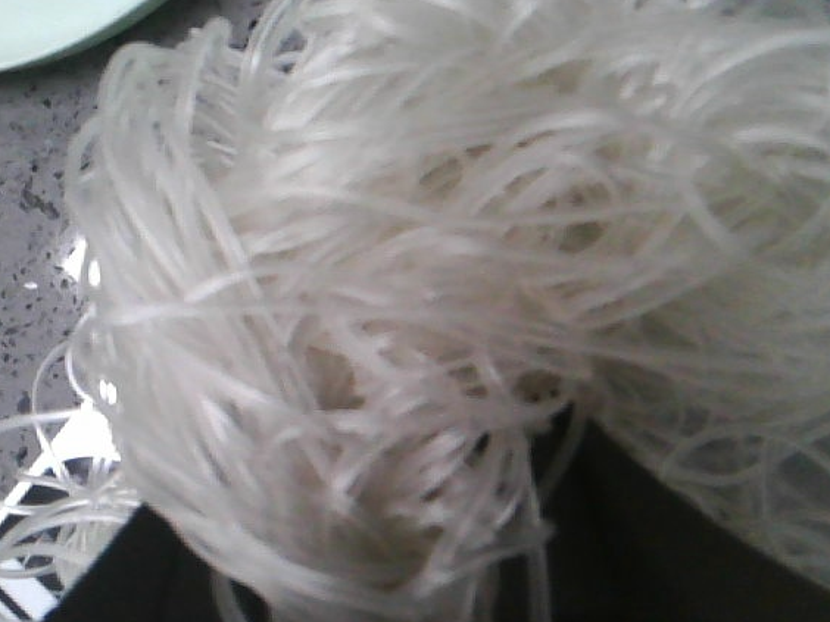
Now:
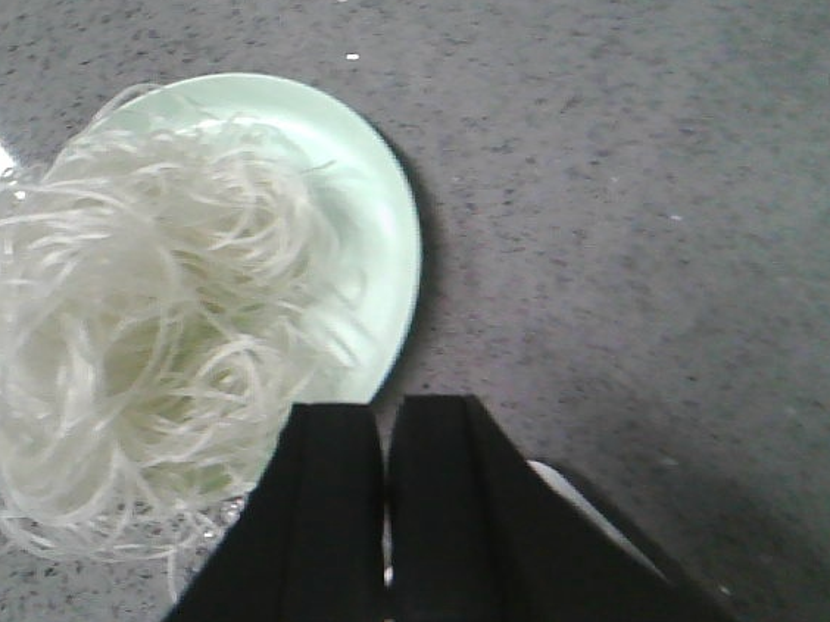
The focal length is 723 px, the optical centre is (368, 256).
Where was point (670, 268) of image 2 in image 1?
out of view
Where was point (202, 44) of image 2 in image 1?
out of view
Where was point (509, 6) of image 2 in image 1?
out of view
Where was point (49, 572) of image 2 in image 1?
out of view
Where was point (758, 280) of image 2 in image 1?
out of view
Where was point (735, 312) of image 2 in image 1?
out of view
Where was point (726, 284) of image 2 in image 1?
out of view
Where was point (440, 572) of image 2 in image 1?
on the gripper
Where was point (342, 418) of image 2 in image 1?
on the gripper
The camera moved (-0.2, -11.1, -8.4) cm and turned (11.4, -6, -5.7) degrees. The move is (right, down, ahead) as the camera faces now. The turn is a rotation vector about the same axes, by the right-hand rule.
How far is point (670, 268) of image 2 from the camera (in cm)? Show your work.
Same point in image 1: out of view, so can't triangulate
Depth by eye ≈ 29.2 cm
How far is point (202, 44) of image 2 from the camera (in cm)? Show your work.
Same point in image 1: out of view, so can't triangulate
Depth by eye ≈ 36.3 cm
